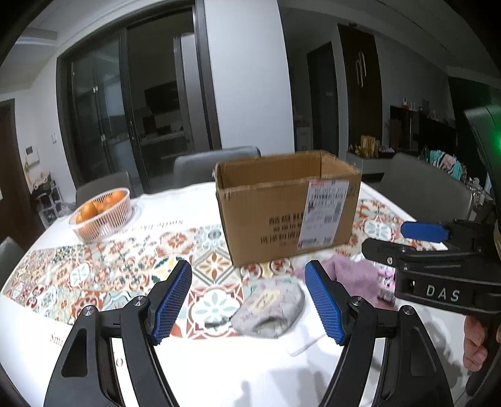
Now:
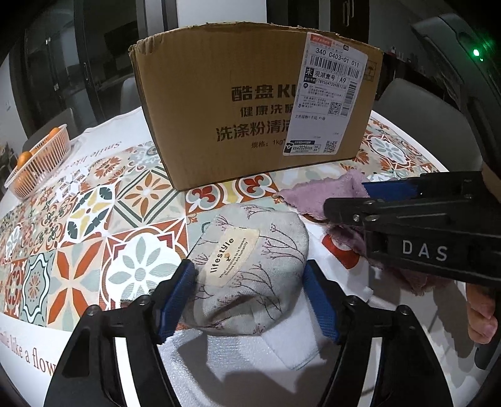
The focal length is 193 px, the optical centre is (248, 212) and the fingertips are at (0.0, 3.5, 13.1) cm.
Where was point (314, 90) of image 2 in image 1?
[314, 213]
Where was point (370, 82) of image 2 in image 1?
[352, 197]
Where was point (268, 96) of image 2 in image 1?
[288, 220]
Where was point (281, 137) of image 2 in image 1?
[296, 240]
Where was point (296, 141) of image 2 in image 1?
[304, 240]
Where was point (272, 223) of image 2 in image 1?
[286, 288]
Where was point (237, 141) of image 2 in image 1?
[271, 243]
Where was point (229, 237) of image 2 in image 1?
[265, 293]
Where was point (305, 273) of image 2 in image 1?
[300, 310]
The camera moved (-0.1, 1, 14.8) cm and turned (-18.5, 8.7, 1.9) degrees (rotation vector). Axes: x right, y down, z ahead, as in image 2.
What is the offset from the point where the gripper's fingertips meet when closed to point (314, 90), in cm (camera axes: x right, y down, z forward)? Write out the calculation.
Same point in image 1: (314, 213)
Lens distortion: too large to triangulate
Estimated depth ≈ 13.6 cm
Right of the camera ≈ 5.8 cm
Down from the camera ≈ -10.6 cm
Offset = (right, down, depth) - fingertips = (5.8, -10.6, 13.6) - (0.0, 3.5, 13.1) = (5.8, -14.1, 0.5) cm
Between the fingers? no
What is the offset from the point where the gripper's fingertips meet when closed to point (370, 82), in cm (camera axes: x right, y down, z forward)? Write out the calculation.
Same point in image 1: (352, 197)
Lens distortion: too large to triangulate
Estimated depth ≈ 13.4 cm
Right of the camera ≈ 12.7 cm
Down from the camera ≈ -13.5 cm
Offset = (right, down, depth) - fingertips = (12.7, -13.5, 13.4) - (0.0, 3.5, 13.1) = (12.7, -17.0, 0.3) cm
Between the fingers? no
